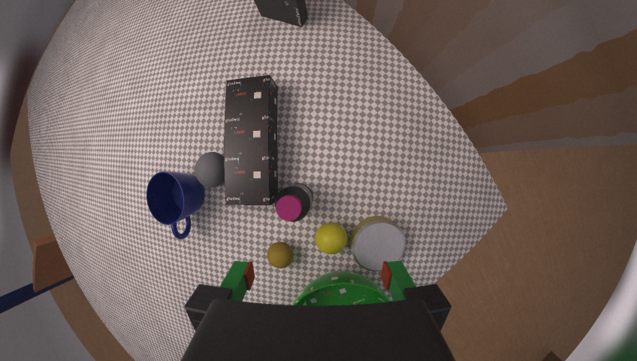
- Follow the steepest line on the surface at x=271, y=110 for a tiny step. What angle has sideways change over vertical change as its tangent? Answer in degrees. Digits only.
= 2
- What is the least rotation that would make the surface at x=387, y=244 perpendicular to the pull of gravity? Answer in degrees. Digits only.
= 0
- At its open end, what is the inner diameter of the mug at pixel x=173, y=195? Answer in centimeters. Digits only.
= 8.0
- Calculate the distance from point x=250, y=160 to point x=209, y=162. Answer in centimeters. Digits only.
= 6.6
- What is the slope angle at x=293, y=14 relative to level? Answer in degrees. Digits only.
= 90
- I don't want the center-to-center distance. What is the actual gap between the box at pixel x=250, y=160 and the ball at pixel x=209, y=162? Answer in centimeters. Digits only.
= 0.6
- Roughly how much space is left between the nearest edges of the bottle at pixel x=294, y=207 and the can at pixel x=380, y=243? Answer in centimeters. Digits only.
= 7.8
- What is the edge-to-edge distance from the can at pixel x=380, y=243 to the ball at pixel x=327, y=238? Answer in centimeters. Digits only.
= 0.8
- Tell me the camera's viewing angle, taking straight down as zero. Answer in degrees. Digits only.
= 4
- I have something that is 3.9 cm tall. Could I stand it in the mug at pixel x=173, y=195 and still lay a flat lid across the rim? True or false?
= true
